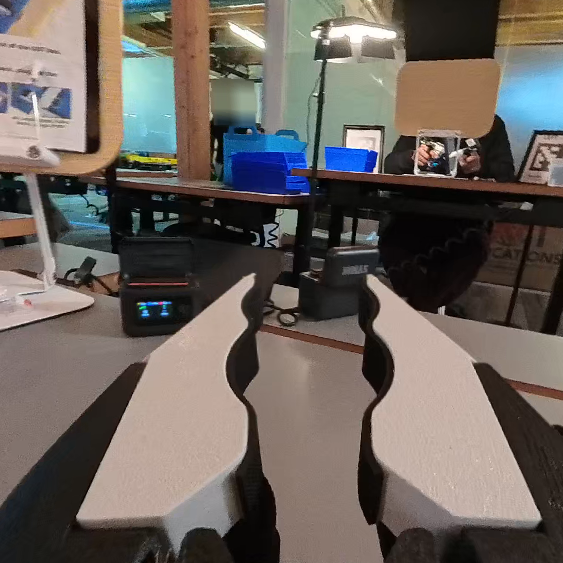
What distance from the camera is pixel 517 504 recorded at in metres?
0.060

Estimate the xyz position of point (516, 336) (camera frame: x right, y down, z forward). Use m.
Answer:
(0.278, 0.066, 0.462)

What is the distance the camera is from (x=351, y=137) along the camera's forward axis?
2.543 m

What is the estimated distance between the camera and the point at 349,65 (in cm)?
375.0

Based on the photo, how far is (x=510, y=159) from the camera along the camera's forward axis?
6.645 feet

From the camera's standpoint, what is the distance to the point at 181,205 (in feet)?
7.423

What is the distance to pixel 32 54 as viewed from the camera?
459 mm

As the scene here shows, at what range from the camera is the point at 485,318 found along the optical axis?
2711 mm

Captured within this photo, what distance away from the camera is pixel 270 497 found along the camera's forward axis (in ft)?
0.709

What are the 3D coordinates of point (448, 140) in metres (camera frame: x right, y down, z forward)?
(0.736, -0.600, 1.806)

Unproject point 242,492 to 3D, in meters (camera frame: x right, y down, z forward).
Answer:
(-0.006, 0.037, 0.070)

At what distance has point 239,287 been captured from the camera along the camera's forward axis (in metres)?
0.125
